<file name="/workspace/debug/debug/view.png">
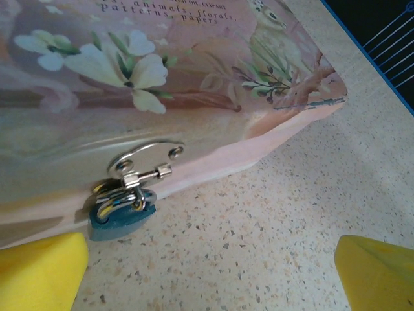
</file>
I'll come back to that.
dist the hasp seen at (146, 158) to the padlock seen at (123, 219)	3.6 centimeters
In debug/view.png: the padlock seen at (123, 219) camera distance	9.5 centimeters
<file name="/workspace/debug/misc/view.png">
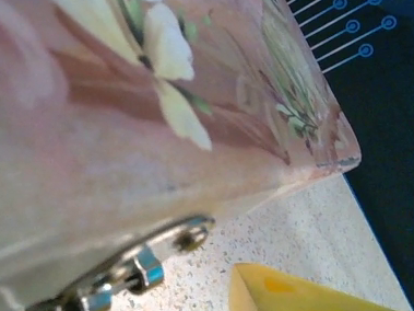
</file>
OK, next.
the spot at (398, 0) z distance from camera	56.7 centimeters
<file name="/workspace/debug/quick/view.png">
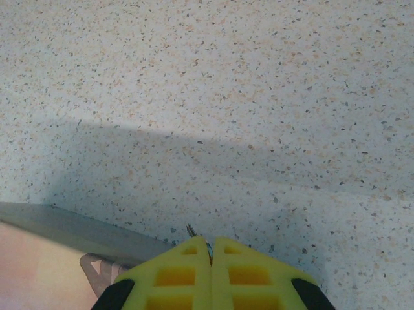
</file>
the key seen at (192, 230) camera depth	18.4 centimeters
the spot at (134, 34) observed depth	24.6 centimeters
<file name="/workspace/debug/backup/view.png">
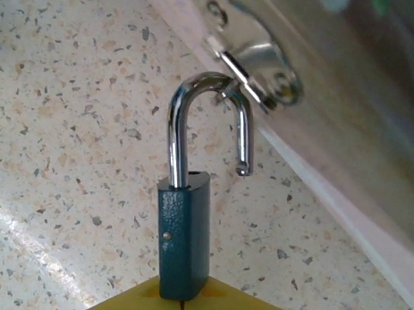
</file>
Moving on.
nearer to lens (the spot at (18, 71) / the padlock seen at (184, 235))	The padlock seen at (184, 235)
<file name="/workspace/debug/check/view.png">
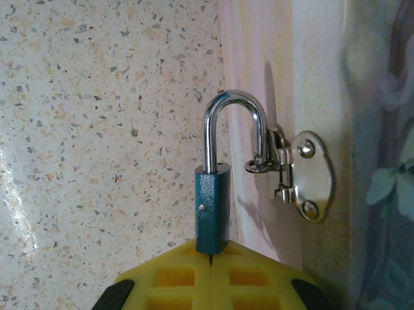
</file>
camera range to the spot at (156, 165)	12.9 centimeters
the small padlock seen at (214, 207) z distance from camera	7.5 centimeters
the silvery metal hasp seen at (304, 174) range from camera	6.2 centimeters
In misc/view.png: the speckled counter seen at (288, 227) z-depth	31.4 centimeters
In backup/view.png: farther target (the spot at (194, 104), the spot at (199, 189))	The spot at (194, 104)
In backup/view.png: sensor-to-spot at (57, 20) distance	13.4 centimeters
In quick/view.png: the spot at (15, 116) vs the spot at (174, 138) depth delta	5.9 centimeters
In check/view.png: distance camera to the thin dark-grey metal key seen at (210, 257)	7.5 centimeters
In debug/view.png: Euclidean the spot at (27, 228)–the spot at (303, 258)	16.5 centimeters
